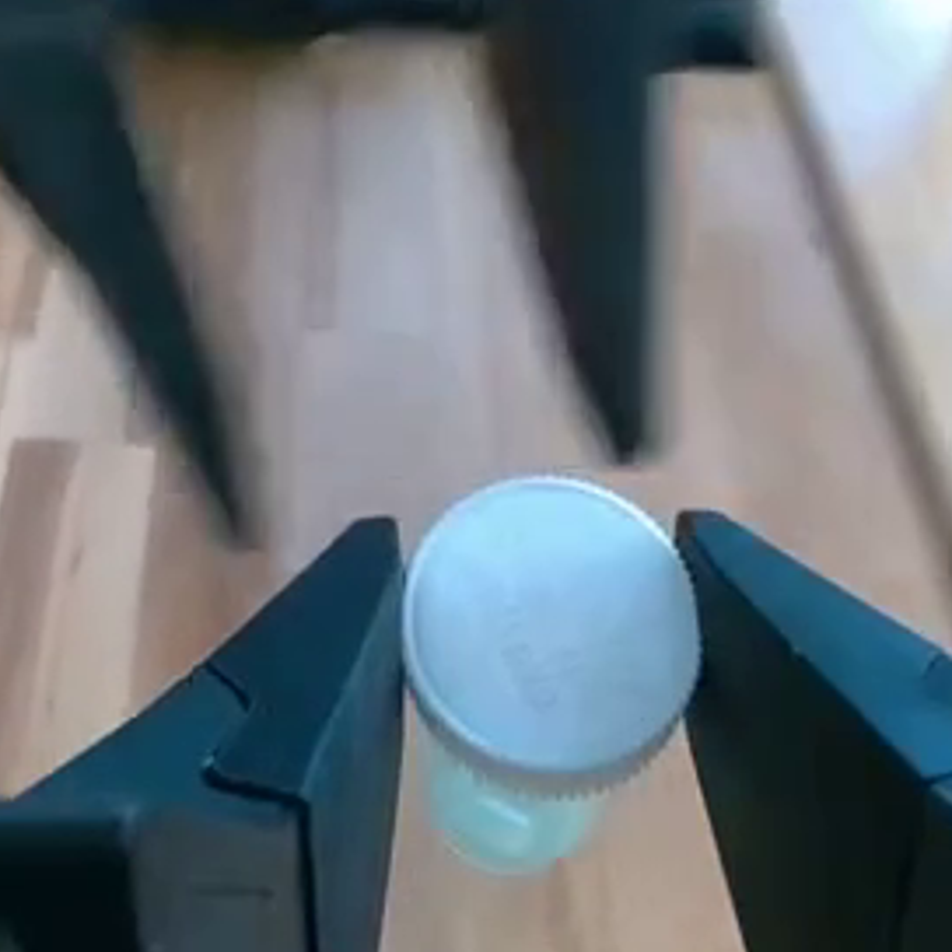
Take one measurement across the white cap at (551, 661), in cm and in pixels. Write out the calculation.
Real span ≈ 2.7 cm
Edge pixels: (551, 477), (551, 792)
Span in the image = 792 - 477 = 315 px
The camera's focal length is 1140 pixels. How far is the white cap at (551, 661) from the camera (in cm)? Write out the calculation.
Distance from the camera = focal length · real span / span in the image = 1140 · 2.7 / 315 = 9.8 cm
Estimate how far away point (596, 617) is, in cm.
9.5
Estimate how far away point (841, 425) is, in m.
0.396
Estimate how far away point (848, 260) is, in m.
0.241
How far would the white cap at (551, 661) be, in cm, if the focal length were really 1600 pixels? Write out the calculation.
Distance from the camera = focal length · real span / span in the image = 1600 · 2.7 / 315 = 13.7 cm
